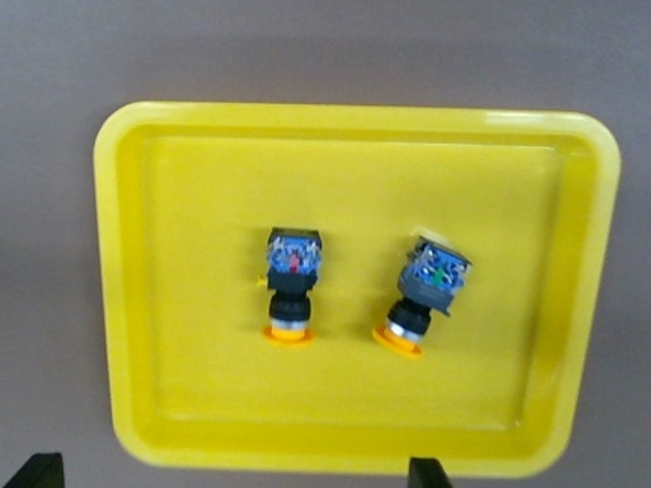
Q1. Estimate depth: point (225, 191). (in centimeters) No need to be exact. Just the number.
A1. 40

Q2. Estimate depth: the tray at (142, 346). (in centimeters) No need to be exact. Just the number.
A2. 42

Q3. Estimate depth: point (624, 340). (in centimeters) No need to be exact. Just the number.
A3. 45

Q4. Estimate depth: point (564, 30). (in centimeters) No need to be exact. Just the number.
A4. 39

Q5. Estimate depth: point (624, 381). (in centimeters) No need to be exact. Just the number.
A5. 46

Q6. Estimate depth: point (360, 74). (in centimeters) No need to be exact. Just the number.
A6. 39

